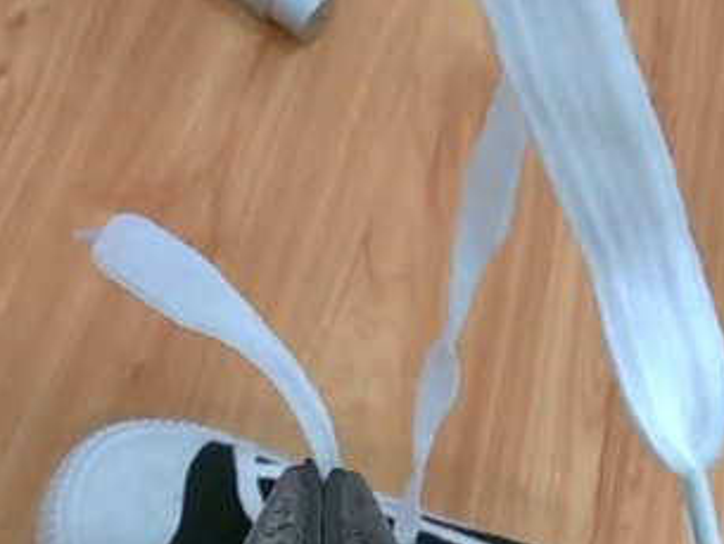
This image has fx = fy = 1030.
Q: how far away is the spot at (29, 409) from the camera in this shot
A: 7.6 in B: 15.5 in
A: B
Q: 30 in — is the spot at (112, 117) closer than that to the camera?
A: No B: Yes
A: B
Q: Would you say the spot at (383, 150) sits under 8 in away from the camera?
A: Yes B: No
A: B
